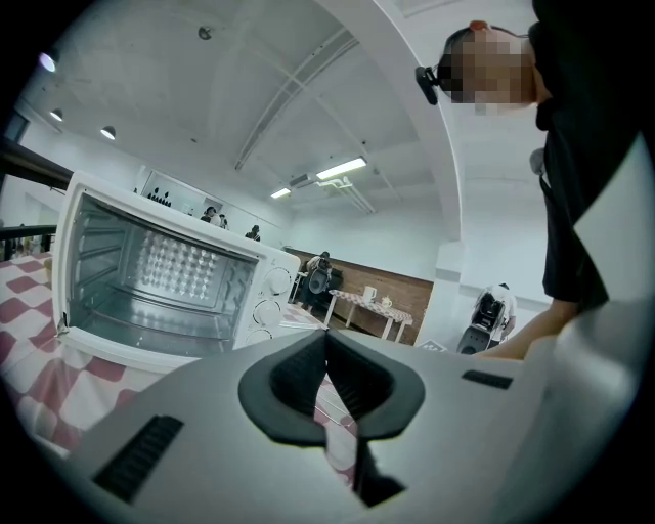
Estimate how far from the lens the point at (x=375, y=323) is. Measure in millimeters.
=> 2887
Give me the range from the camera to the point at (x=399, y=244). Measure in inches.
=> 120.6
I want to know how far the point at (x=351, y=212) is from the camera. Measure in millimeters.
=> 4212
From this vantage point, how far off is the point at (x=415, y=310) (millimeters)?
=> 2509
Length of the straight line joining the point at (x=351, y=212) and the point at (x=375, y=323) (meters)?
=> 2.946
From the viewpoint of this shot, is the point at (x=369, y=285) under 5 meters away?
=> Yes.
